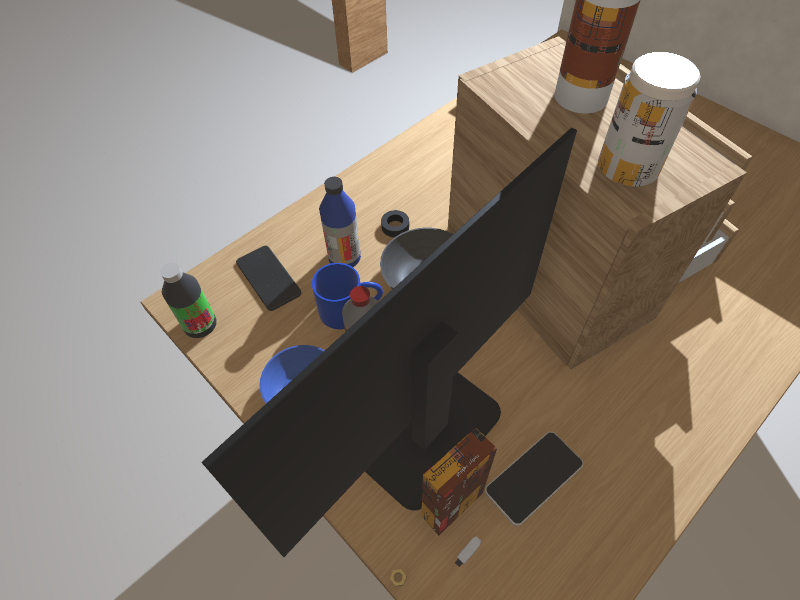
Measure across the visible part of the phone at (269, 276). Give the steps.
Actual size: about 6.8 cm
Opposite edges: (253, 288), (283, 267)
Size in pixels = sqrt((283 - 253)^2 + (288 - 267)^2) = 37 px
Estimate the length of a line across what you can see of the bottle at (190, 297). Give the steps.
Actual size: about 5.4 cm
Opposite edges: (170, 307), (202, 292)
Size in pixels = sqrt((202 - 170)^2 + (307 - 292)^2) = 35 px
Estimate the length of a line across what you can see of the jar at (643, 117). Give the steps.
Actual size: about 7.6 cm
Opposite edges: (617, 105), (678, 133)
Size in pixels = sqrt((678 - 617)^2 + (133 - 105)^2) = 67 px
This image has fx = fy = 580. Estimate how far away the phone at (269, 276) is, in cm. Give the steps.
Depth = focal length * actual size / size in pixels = 580 * 6.8 / 37 = 106.6 cm
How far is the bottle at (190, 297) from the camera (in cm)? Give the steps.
Depth = focal length * actual size / size in pixels = 580 * 5.4 / 35 = 89.5 cm
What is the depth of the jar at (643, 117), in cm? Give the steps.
Depth = focal length * actual size / size in pixels = 580 * 7.6 / 67 = 65.8 cm
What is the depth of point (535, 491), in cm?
84.6
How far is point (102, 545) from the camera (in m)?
1.678
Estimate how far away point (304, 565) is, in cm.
163.7
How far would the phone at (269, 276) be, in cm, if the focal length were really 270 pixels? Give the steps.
Depth = focal length * actual size / size in pixels = 270 * 6.8 / 37 = 49.6 cm
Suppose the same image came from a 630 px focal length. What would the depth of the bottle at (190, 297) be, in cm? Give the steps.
Depth = focal length * actual size / size in pixels = 630 * 5.4 / 35 = 97.2 cm
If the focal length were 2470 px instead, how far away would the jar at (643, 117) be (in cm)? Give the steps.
Depth = focal length * actual size / size in pixels = 2470 * 7.6 / 67 = 280.2 cm
